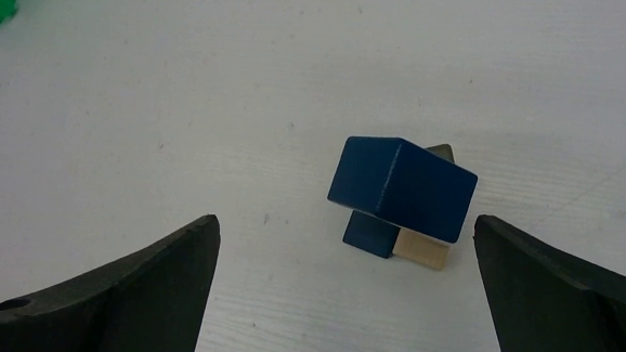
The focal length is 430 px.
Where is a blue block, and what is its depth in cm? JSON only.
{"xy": [389, 179], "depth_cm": 15.0}
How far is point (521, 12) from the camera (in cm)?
26.8
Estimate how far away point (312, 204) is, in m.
0.275
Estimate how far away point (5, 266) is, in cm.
32.3
